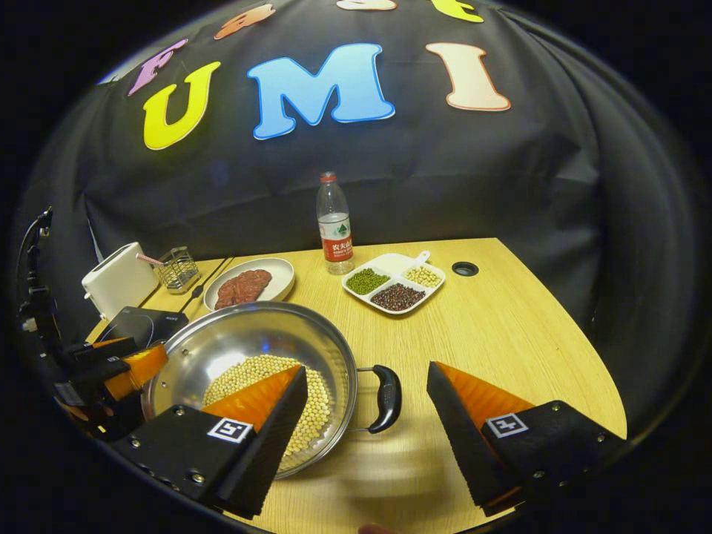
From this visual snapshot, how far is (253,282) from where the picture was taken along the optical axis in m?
0.466

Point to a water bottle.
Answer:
(334, 222)

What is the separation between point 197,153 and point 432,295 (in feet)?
2.378

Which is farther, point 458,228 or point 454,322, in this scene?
point 458,228

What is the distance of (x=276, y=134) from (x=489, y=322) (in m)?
0.631

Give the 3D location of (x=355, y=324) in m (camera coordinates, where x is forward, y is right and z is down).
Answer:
(0.358, -0.001, 0.101)

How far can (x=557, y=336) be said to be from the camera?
0.245 meters

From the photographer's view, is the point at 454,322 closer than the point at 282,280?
Yes

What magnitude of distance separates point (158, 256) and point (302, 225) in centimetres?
62.5

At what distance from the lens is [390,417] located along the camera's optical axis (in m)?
0.158

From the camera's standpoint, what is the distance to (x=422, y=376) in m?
0.254

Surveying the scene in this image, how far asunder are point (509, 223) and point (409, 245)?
27.7 cm

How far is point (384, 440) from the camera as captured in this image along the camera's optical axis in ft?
0.600

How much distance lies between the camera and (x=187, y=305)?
44.2cm

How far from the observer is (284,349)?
0.964 feet

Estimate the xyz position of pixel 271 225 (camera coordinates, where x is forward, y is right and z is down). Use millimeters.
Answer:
(605, -227, -129)

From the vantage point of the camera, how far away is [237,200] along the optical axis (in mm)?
570

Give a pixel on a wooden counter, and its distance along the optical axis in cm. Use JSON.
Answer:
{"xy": [501, 334], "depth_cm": 28.4}

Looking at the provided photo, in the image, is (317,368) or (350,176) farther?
(350,176)
